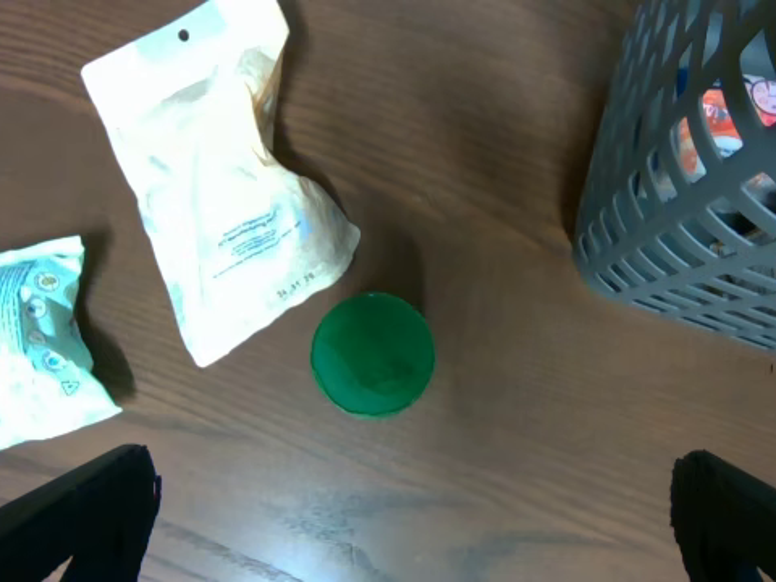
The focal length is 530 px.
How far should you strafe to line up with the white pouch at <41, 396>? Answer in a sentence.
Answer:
The arm's lateral step to align the jaws with the white pouch at <41, 396> is 21.3 cm to the left.
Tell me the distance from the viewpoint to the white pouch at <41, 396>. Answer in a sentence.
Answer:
Looking through the camera, the white pouch at <41, 396> is about 29.7 cm away.
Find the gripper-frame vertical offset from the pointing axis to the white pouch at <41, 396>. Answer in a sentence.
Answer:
For the arm to point straight at the white pouch at <41, 396>, its up/down shift in the end effector's frame is 11.2 cm down.
